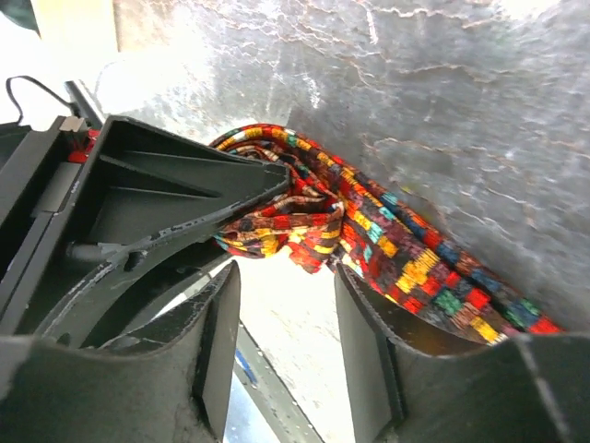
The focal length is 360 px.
Q: Is the fabric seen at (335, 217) less than 7.3 centimetres from the gripper's fingertips?
A: yes
